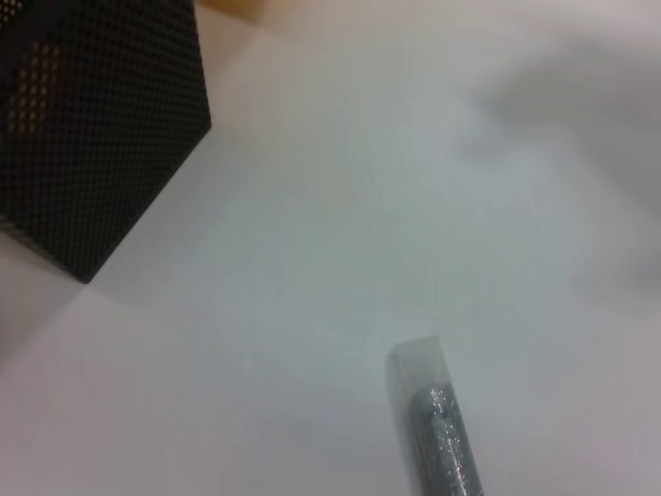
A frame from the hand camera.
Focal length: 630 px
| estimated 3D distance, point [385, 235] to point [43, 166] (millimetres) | 116 |
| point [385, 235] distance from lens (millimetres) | 219 |
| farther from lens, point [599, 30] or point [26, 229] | point [599, 30] |
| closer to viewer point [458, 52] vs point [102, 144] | point [102, 144] |
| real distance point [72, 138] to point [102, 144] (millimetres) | 14 |
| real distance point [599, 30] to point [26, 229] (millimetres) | 225 |
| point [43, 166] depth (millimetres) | 139 |
